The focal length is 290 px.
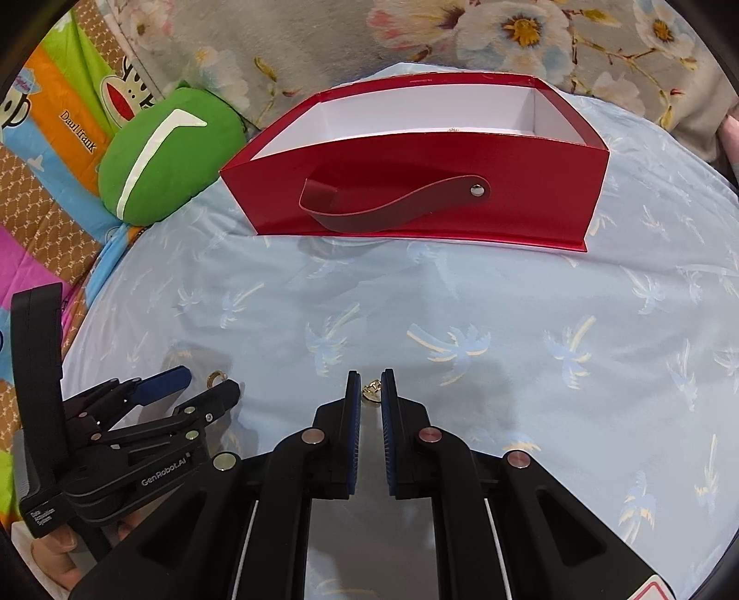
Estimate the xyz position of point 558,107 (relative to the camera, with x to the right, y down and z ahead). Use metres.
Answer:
(0.195, -0.212, 0.193)

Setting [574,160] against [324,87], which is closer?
[574,160]

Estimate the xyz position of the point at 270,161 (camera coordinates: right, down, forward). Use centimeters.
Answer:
(-8.2, -12.2, 20.1)

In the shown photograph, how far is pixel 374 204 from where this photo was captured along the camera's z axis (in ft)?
0.71

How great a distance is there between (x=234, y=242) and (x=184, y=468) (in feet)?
0.86

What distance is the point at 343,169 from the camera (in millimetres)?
195

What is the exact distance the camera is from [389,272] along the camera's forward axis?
0.680ft

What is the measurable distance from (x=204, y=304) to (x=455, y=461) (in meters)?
0.27

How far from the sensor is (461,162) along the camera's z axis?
0.17 metres

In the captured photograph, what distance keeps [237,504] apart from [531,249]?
0.23 m

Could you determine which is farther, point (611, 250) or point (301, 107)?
point (301, 107)

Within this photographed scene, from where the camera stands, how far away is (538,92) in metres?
0.23

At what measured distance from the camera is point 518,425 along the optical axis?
0.426ft

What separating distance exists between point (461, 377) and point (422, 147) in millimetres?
146

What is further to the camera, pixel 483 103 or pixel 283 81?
pixel 283 81

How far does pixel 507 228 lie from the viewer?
0.657ft

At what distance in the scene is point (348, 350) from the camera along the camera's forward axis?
7.22 inches

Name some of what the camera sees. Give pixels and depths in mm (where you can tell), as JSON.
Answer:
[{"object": "colourful blanket", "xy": [46, 175]}, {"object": "blue palm-print sheet", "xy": [462, 314], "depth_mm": 178}, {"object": "red open box", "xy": [415, 184], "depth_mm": 191}]
